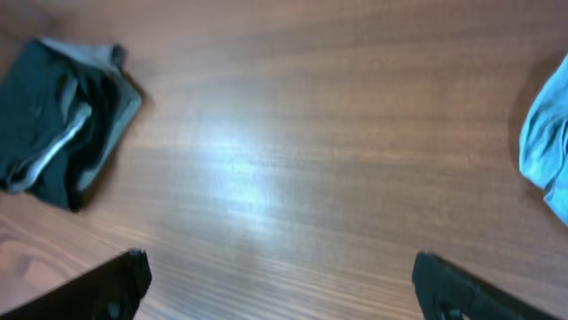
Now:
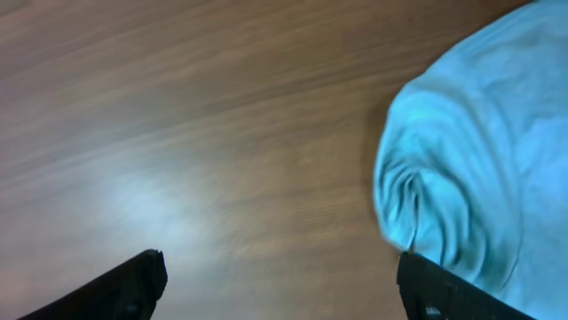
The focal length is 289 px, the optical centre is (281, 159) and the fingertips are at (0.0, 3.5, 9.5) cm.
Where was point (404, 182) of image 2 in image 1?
[559, 125]
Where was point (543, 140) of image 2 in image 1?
out of view
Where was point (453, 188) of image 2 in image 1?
out of view
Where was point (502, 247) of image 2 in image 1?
out of view
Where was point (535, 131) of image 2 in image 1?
out of view
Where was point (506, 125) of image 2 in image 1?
out of view
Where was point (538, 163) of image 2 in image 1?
out of view
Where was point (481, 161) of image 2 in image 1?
out of view
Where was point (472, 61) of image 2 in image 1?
out of view
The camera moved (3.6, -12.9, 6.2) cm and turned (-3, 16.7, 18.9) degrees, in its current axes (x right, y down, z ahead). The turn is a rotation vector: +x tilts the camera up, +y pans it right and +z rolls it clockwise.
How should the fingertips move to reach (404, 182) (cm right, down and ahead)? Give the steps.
In image 1: (559, 125)
Lens distortion: small
Corrected for the turn = (559, 125) rotated by (3, -16.7, -18.9) degrees = (411, 56)
Shift in y = 56 - 182 = -126 px
Pixels from centre = 56 - 159 = -103 px
Depth = (focal length · move down - pixels from centre · move ahead) / shift = (289 · (-12.9) - (-103) · 6.2) / (-126) = (-3728.1 - (-638.6)) / (-126) = -3089.5 / (-126) = 24.5 cm
Right of the camera = (x - centre x) · depth / focal length = (404 - 281) · 24.5 / 289 = 10.4 cm
Down from the camera = (y - centre y) · depth / focal length = (182 - 159) · 24.5 / 289 = 1.9 cm
Offset = (right, down, depth) - fingertips = (10.4, 1.9, 24.5) - (0.0, 3.5, 9.5) = (10.4, -1.6, 15.0) cm
Would closing now pinch that exact spot? no
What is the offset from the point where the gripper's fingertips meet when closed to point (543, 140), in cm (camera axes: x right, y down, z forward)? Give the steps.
In image 1: out of view, so can't triangulate
Estimated depth ≈ 21.9 cm
Right of the camera ≈ 20.2 cm
Down from the camera ≈ -1.4 cm
Offset = (right, down, depth) - fingertips = (20.2, -1.4, 21.9) - (0.0, 3.5, 9.5) = (20.2, -4.9, 12.4) cm
Would closing now pinch that exact spot? no
